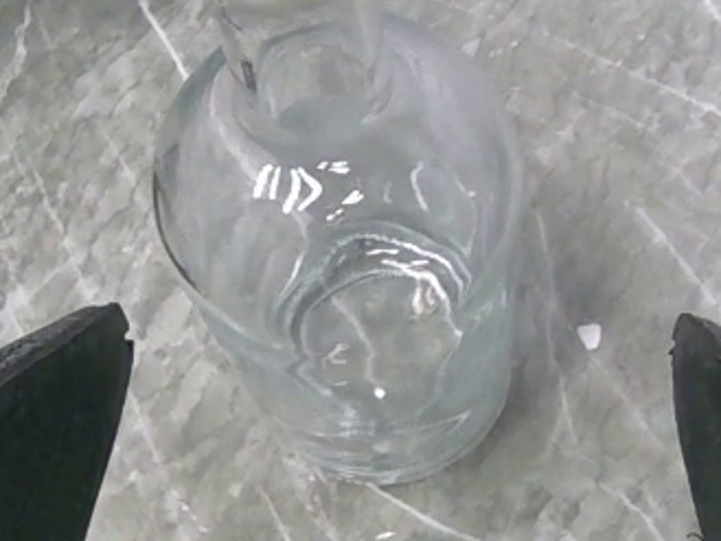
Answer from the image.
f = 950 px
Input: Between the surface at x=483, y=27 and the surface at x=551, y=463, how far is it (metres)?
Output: 0.198
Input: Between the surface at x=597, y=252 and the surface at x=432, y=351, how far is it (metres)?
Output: 0.150
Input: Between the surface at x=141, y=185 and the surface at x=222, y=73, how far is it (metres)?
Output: 0.200
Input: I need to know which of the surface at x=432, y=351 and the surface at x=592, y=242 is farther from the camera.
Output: surface at x=592, y=242
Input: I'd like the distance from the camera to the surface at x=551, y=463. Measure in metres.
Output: 0.329
